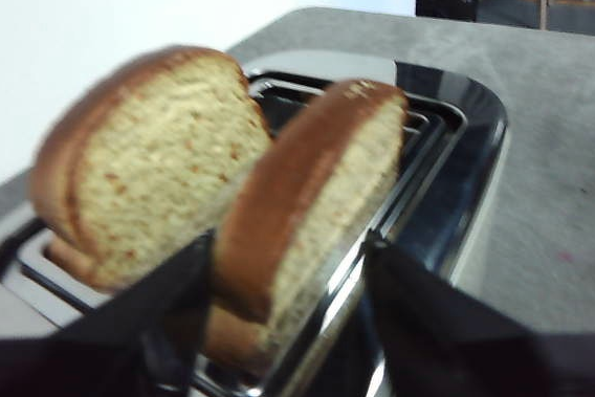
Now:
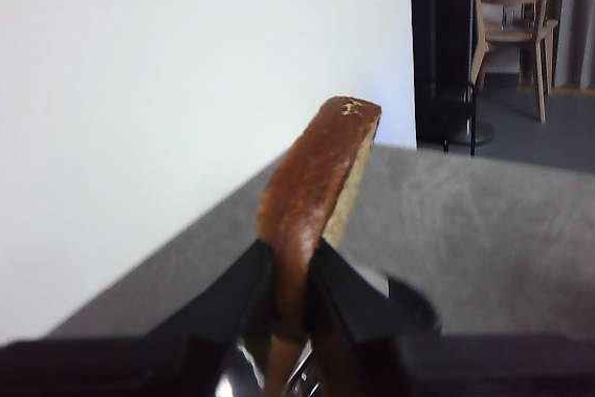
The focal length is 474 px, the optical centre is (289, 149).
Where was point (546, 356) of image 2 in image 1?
on the gripper
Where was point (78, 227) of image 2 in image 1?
[19, 71]
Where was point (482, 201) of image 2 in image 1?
[502, 64]
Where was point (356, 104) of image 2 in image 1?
moved
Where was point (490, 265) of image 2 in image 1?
[515, 123]
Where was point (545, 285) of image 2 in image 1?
[581, 142]
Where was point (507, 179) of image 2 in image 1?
[531, 43]
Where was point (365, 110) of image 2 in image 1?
moved
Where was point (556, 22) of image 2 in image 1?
out of view
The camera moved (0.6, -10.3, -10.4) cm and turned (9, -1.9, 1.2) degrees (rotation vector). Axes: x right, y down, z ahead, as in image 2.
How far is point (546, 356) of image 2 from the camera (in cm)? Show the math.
Match in image 1: it moves with the camera, so can't triangulate
Depth ≈ 5.4 cm
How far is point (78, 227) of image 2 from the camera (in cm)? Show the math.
Match in image 1: (19, 71)
Lens distortion: small
With the camera's turn undone = (19, 71) rotated by (-9, 1.9, -1.2) degrees = (42, 152)
Shift in y = 152 - 227 = -75 px
Pixels from centre = 152 - 149 = 3 px
Depth = (focal length · move down - pixels from centre · move ahead) / shift = (474 · (-10.3) - 3 · (-10.4)) / (-75) = (-4882.2 - (-31.2)) / (-75) = -4851 / (-75) = 64.7 cm
